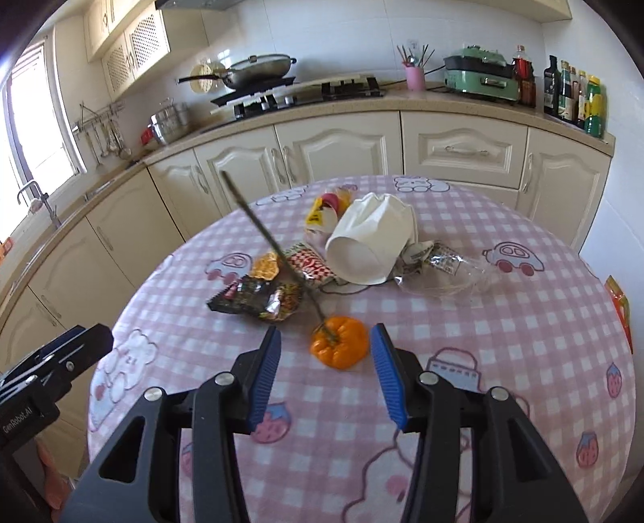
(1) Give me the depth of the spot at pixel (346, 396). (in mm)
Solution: 146 mm
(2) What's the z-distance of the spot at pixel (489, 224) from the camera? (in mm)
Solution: 233 mm
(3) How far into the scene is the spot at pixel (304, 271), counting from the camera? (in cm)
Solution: 23 cm
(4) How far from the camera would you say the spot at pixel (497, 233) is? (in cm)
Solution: 22 cm
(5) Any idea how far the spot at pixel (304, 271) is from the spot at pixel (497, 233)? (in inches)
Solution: 8 in
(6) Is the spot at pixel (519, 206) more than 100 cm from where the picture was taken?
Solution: no
